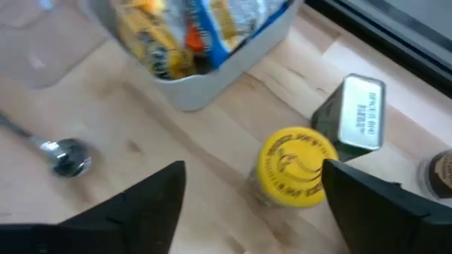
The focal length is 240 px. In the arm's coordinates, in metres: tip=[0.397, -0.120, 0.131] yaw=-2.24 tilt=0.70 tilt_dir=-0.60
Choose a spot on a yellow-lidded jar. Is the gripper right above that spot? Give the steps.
Yellow-lidded jar: pixel (292, 167)
Spot straight below the gripper: (258, 182)
Offset right in the picture ~ 0.020 m
Offset up in the picture ~ 0.008 m
Picture right, in the arm's axes = (cos(yaw), sin(yaw)) = (cos(-2.24), sin(-2.24)) = (-0.620, -0.784)
Picture up, in the arm's axes = (-sin(yaw), cos(yaw)) = (0.784, -0.620)
Move = offset right * picture right + offset up * picture up = 0.020 * (-0.620, -0.784) + 0.008 * (0.784, -0.620) = (-0.006, -0.021) m
New position = tip + move = (0.397, -0.120) + (-0.006, -0.021) = (0.391, -0.141) m
Distance to move = sqrt((-0.006)**2 + (-0.021)**2) = 0.022 m
Lined up (within 0.02 m)? 0.022 >= 0.02, so no
